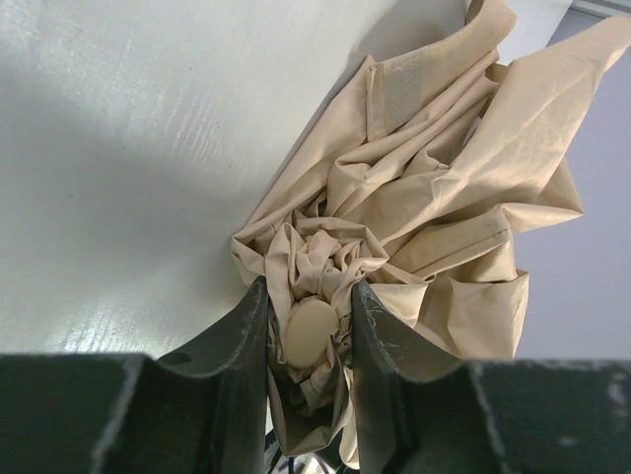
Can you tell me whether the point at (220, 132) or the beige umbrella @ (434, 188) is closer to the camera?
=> The point at (220, 132).
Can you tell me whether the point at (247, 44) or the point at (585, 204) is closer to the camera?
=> The point at (247, 44).
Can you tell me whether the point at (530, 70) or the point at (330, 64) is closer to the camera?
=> The point at (330, 64).
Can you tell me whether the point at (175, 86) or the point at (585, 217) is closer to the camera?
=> The point at (175, 86).
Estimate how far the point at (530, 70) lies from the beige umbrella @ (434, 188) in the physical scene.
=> 0.071 meters.
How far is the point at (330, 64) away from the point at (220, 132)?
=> 0.050 meters.
